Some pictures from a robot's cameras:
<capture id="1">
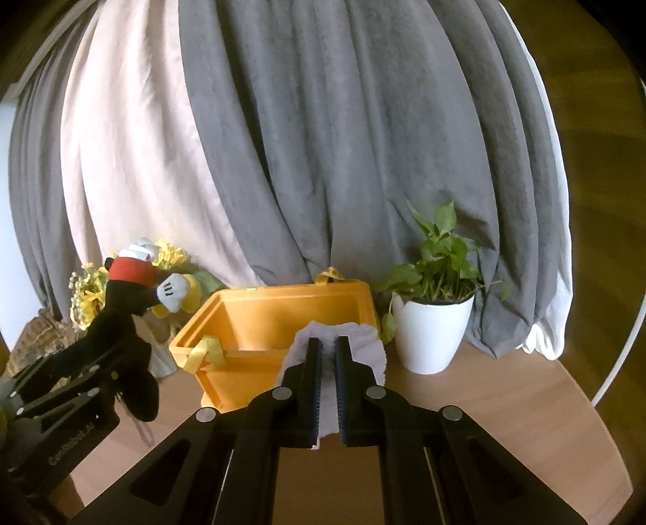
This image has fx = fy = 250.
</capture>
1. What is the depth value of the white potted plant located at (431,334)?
34.2 cm
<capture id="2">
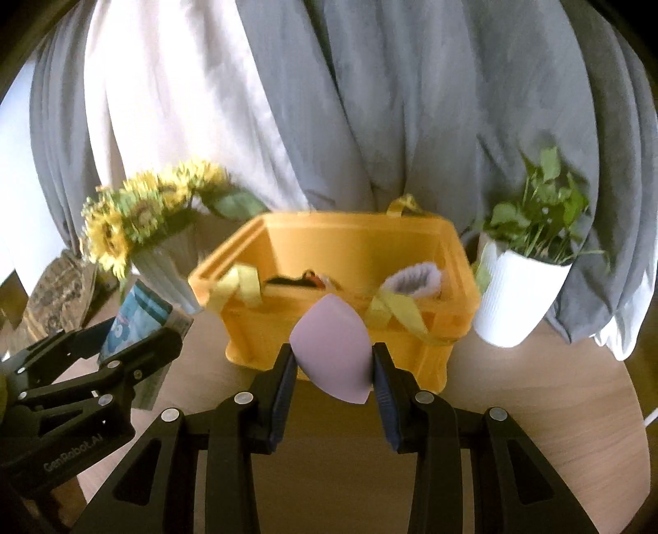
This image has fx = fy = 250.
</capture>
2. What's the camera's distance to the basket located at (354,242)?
36.1 cm
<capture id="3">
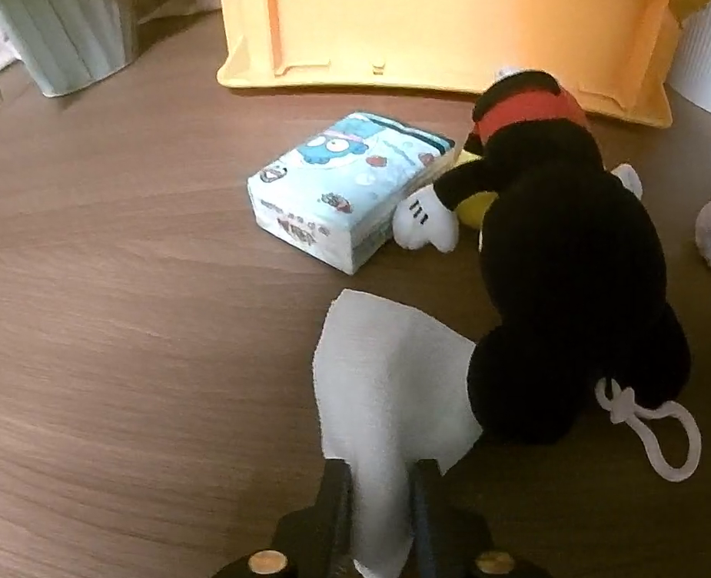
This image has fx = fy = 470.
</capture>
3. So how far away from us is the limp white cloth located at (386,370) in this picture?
12.7 cm
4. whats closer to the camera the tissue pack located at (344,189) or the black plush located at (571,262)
the black plush
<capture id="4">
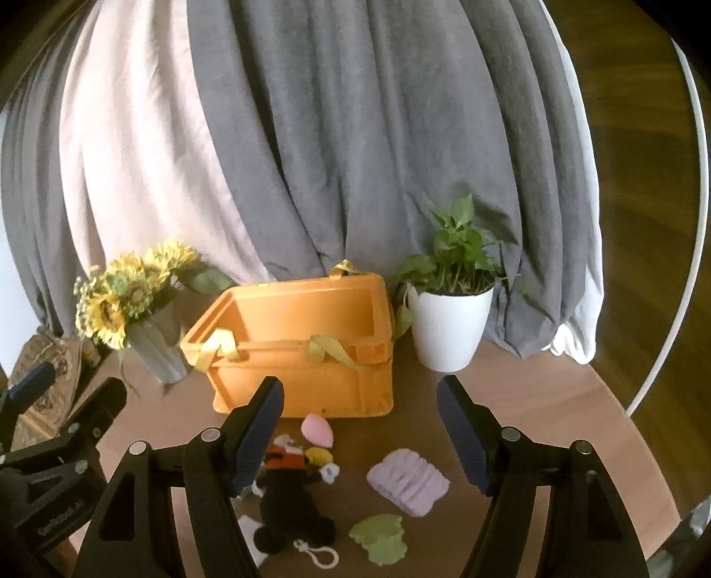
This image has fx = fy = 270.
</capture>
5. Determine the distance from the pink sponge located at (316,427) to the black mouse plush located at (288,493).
11.1 cm
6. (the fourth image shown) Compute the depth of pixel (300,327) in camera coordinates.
49.7 cm
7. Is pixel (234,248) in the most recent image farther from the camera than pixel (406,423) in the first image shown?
yes
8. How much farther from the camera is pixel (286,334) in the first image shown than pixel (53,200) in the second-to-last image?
24.5 cm
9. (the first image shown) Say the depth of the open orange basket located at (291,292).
43.8 cm
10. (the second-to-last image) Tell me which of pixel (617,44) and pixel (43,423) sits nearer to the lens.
pixel (43,423)
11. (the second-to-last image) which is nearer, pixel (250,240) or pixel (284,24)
pixel (250,240)
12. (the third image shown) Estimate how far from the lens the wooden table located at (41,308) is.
17.3 cm
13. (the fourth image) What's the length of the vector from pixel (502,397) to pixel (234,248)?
56.3 cm
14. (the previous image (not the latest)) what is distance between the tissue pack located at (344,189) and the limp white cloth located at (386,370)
7.1 cm
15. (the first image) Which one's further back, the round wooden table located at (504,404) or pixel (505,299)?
pixel (505,299)
